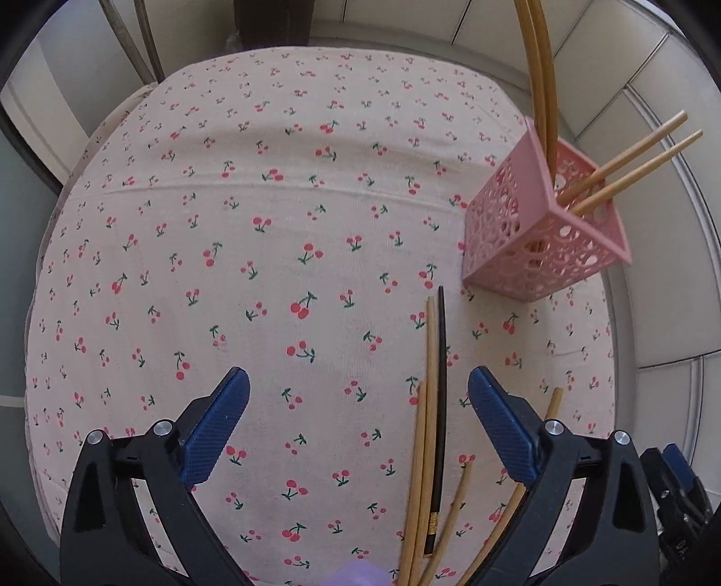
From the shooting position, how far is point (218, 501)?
126 mm

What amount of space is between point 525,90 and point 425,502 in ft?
4.522

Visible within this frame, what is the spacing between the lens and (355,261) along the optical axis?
0.185 m

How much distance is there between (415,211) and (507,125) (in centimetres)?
19.9

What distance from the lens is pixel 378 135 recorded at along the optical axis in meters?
0.212

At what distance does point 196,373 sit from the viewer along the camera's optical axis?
150 millimetres

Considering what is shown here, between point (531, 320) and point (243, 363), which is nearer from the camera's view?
point (243, 363)

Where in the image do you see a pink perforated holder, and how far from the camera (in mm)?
(545,235), 114 mm

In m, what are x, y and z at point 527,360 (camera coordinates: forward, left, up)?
(0.183, -0.129, -0.051)

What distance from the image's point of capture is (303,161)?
0.201 meters

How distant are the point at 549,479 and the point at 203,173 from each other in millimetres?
270

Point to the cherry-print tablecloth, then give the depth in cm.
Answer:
[271,226], 18.3 cm

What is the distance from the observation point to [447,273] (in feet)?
0.630

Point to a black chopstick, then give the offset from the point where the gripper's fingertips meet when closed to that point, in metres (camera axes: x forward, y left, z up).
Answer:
(440,406), offset (0.033, -0.052, -0.037)

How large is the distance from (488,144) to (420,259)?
0.160 metres

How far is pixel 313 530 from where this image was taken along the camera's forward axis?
13.1cm

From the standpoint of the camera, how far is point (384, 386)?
0.165 m

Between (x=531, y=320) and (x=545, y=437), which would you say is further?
(x=531, y=320)

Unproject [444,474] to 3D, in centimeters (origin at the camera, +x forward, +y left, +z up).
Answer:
(15.3, -5.7, -12.1)
